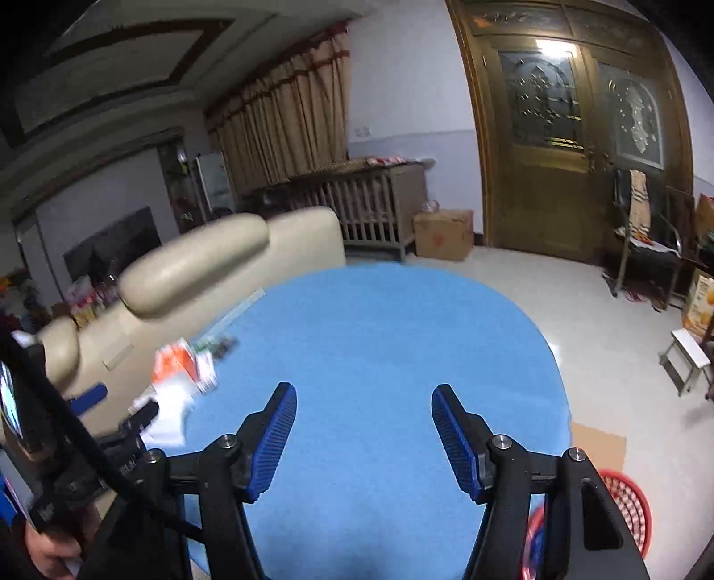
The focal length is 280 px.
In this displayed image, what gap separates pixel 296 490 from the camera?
284 millimetres

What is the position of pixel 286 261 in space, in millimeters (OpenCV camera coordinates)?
(-260, -185, 920)

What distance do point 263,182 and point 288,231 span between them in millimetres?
3235

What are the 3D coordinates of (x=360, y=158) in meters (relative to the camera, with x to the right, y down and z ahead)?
(-0.007, -1.676, 2.607)

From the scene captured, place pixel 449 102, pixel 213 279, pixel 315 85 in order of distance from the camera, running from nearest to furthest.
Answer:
pixel 213 279 → pixel 449 102 → pixel 315 85

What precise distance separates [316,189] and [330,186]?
0.179 metres

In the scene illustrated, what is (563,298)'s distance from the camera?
1.524 meters

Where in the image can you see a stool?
(690, 357)

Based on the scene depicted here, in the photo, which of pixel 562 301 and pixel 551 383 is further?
pixel 562 301

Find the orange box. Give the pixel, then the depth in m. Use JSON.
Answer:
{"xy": [174, 366], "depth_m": 0.432}

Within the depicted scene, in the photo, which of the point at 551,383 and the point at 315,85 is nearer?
the point at 551,383

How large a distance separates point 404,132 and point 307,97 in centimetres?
128.2

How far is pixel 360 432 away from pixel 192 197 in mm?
4871

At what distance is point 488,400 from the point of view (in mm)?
353

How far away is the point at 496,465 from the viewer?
2.54 inches

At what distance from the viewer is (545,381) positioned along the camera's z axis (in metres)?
0.353

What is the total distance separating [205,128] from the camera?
3.346 m

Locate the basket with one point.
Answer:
(629, 504)

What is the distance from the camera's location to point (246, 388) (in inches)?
18.03

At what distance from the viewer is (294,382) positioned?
1.500 feet
